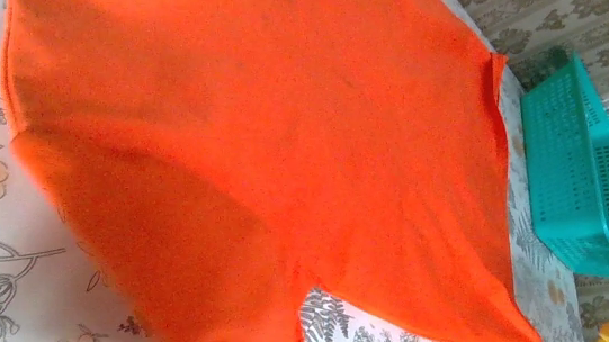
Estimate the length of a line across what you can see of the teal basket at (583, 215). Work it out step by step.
Actual size ≈ 34.7 cm
Edges: (552, 75), (595, 276)
Size in pixels = √((595 − 552)² + (276 − 75)²) = 206 px
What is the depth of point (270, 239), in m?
0.262
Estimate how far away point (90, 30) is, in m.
0.206
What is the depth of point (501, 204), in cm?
58.2
